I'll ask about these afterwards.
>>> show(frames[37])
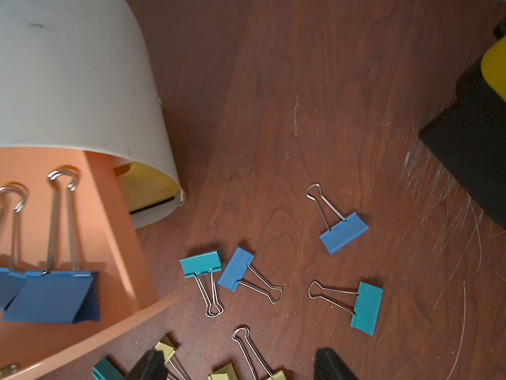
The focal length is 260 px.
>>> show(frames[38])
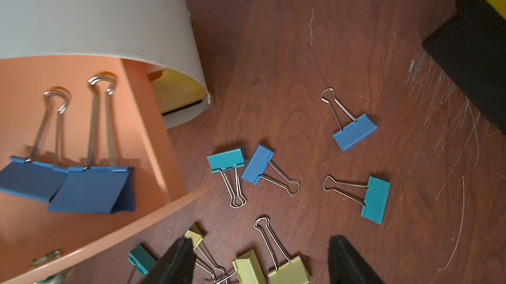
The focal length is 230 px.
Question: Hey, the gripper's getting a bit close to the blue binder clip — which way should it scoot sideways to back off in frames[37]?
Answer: right

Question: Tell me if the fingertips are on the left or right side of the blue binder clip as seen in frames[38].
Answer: right

